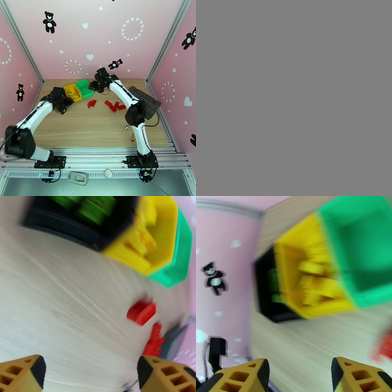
Looking at this frame, how far are the fingertips from the black bin at (67,228) in cm?
13.9
